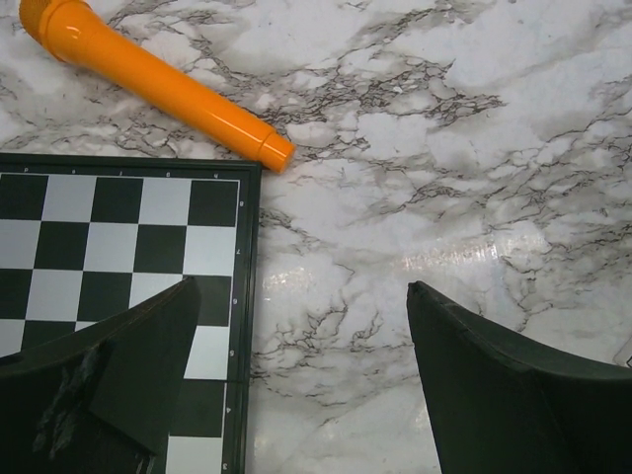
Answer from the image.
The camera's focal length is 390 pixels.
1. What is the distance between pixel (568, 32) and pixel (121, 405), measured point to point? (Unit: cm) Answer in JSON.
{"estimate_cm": 42.6}
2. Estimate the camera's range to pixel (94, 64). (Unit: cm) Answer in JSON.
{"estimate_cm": 29.6}
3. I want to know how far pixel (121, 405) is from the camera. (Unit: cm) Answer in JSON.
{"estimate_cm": 9.1}
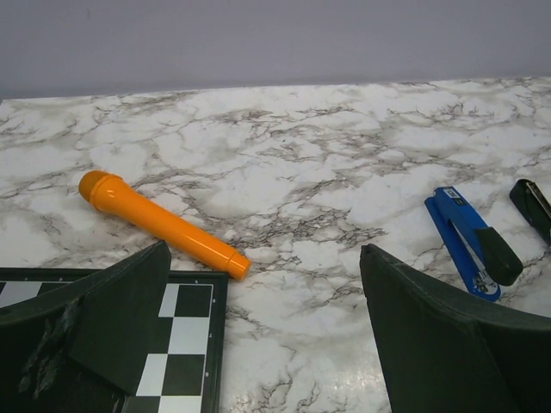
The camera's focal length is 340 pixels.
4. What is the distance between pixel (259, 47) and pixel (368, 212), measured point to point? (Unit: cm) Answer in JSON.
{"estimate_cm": 33.2}
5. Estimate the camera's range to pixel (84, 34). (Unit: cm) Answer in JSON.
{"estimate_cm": 50.2}
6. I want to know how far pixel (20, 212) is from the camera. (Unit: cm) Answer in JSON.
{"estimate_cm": 42.2}
